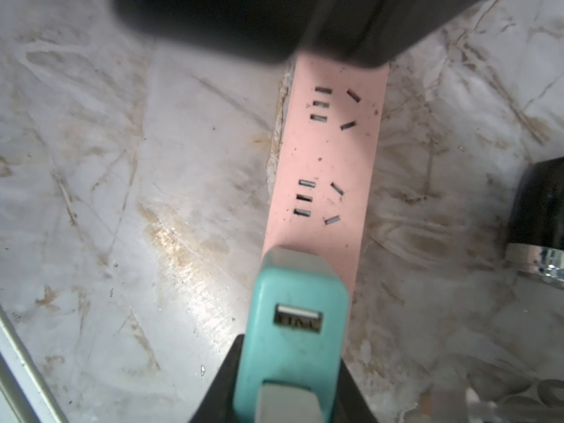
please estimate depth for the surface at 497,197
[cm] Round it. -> 15 centimetres
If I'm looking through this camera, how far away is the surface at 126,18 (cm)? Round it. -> 14 centimetres
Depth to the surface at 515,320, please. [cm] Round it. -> 15 centimetres
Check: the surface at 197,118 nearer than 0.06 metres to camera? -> No
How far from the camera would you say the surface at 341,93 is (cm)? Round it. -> 11 centimetres
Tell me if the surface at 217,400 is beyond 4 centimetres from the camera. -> Yes
